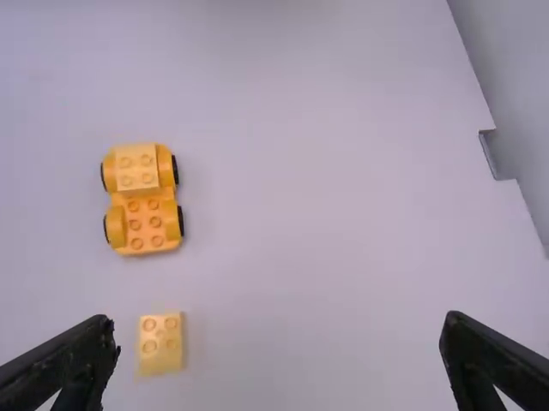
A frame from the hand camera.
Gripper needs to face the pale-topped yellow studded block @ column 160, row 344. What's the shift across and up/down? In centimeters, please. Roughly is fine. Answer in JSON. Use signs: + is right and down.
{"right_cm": -9, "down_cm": 13}
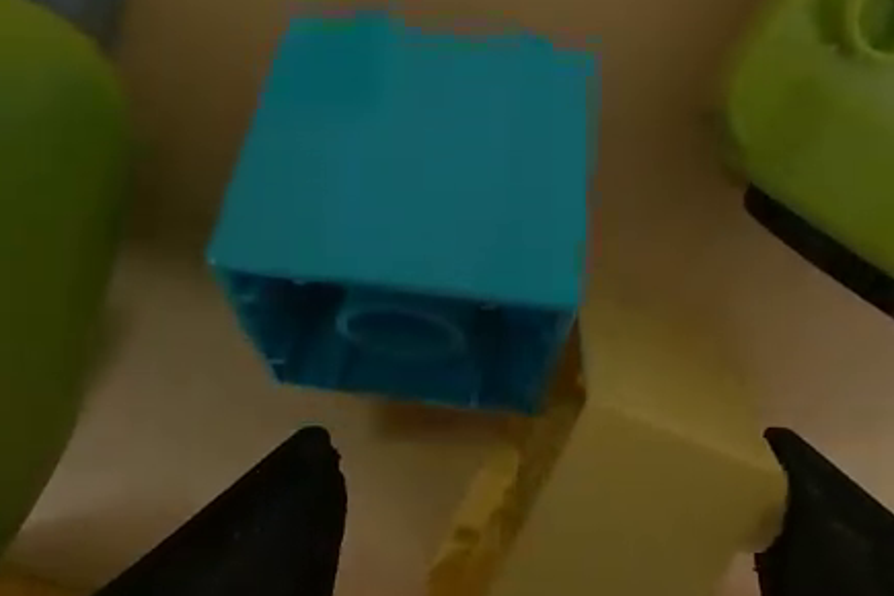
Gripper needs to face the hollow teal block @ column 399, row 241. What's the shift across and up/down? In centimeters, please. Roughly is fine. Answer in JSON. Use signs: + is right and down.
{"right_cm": -1, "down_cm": -4}
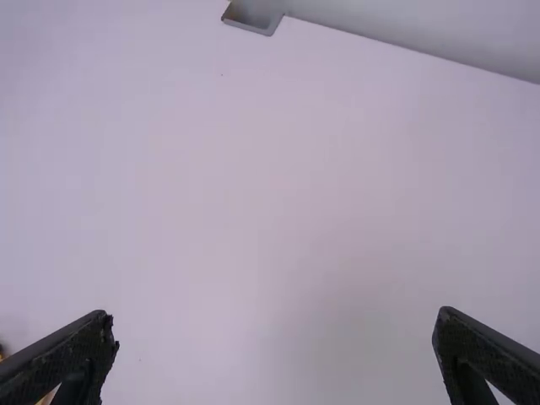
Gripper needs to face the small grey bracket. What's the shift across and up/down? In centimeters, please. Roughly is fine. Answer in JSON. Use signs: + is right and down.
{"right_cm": -3, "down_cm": -10}
